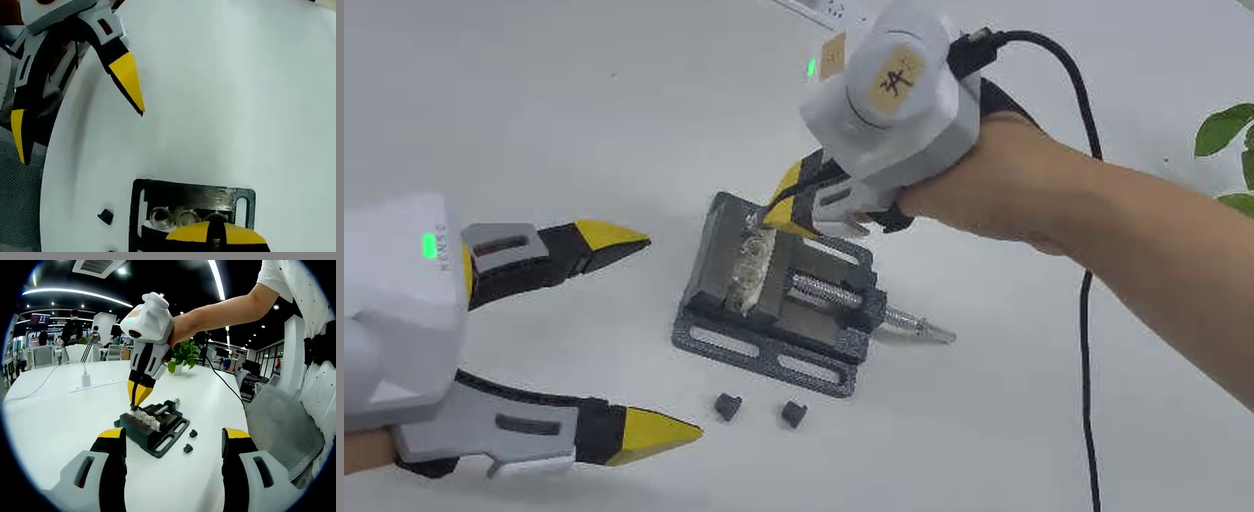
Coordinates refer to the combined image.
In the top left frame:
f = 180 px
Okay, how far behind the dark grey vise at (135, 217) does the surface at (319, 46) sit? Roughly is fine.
4cm
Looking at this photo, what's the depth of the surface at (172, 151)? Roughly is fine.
21cm
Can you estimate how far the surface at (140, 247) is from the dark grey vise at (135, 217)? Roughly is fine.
4cm
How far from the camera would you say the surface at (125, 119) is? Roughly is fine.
24cm
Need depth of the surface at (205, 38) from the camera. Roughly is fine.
27cm
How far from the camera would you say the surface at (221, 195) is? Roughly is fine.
14cm
